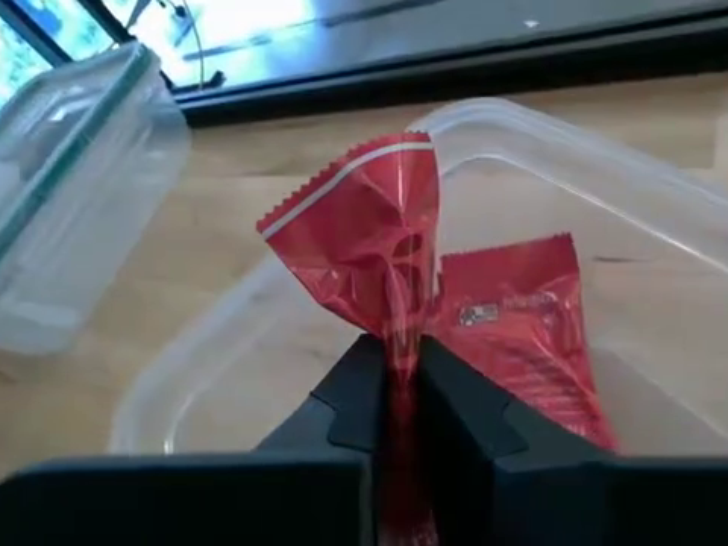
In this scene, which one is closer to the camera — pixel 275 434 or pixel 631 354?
pixel 275 434

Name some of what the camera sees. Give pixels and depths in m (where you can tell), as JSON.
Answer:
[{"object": "flat red candy packet", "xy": [367, 244], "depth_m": 0.095}, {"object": "clear container", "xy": [511, 128]}]

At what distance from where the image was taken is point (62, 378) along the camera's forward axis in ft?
1.013

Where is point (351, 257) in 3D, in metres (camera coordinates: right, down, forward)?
(-0.003, -0.003, 0.096)

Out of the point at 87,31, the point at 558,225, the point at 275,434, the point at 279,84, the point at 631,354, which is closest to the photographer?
the point at 275,434

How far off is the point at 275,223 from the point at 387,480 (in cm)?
5.4

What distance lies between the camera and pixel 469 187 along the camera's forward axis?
241 mm

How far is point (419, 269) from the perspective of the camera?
94 millimetres

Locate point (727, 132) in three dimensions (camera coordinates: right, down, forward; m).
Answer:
(0.147, -0.057, 0.199)

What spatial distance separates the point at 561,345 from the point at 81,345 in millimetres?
298

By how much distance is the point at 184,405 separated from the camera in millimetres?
249

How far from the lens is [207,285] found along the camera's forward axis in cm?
29.5

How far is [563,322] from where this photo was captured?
0.553ft

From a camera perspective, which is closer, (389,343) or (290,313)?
(389,343)

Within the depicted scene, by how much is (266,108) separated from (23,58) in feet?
10.489

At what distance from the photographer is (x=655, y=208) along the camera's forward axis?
0.195 metres

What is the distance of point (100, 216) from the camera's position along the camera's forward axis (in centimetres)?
31.9

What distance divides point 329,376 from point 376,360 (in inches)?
0.44
